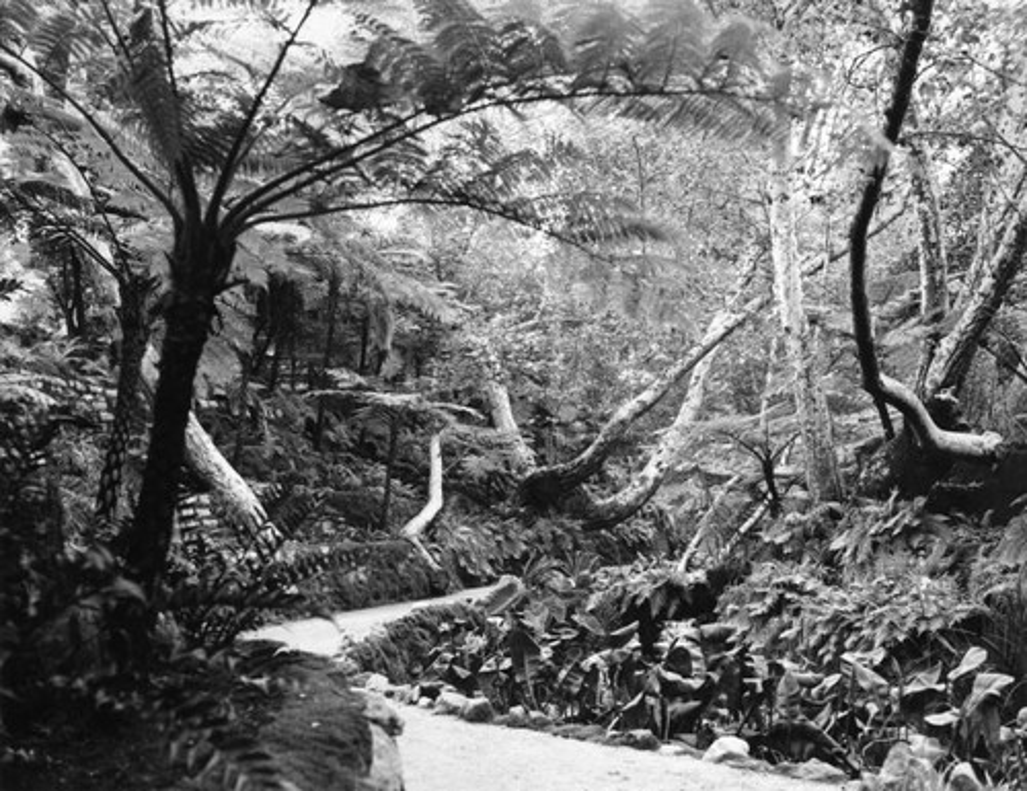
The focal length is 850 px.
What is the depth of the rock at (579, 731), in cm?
378.7
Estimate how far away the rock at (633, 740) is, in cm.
357.9
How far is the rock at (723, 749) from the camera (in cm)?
334.8
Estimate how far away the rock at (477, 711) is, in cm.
404.7
